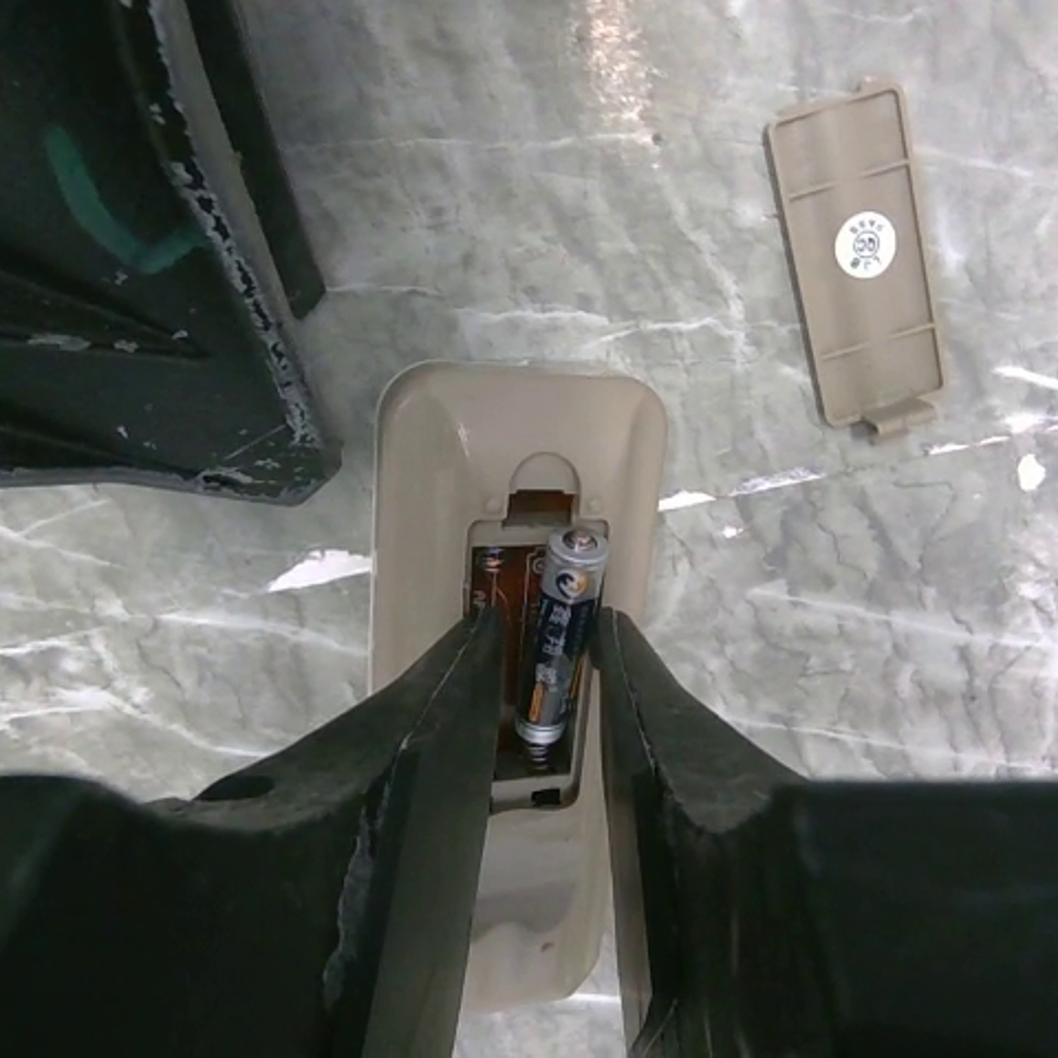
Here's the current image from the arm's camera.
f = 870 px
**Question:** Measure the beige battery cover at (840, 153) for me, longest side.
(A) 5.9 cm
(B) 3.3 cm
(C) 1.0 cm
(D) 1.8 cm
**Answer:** A

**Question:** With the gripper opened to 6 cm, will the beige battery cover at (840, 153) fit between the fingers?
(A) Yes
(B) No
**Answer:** A

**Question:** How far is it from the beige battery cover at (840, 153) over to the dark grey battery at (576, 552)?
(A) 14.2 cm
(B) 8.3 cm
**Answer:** B

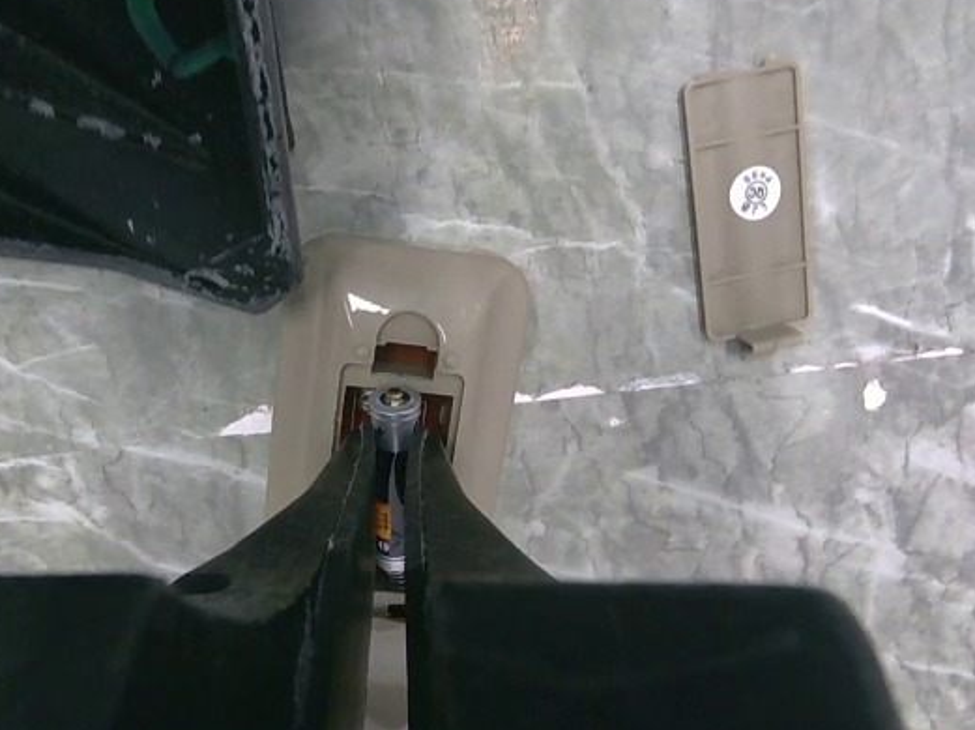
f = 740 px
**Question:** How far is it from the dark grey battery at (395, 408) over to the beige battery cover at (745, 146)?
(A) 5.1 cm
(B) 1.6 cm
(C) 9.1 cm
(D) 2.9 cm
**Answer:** C

